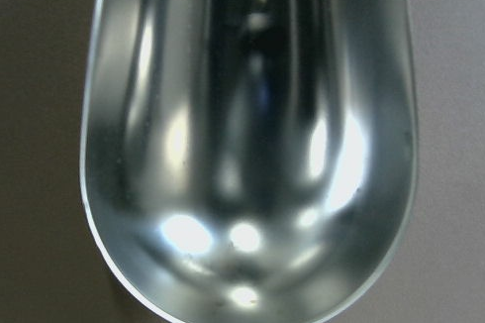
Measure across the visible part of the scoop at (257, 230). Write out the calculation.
True span: about 10.8 cm
Edge pixels: (92, 230), (401, 230)
Apparent span = 401 - 92 = 309 px
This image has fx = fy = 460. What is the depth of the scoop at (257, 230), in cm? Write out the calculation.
Depth = focal length * true span / apparent span = 460 * 10.8 / 309 = 16.1 cm
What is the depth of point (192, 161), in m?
0.148
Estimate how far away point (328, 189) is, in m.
0.153
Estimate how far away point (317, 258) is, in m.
0.154
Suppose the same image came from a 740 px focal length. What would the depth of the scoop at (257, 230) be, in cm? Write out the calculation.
Depth = focal length * true span / apparent span = 740 * 10.8 / 309 = 25.9 cm
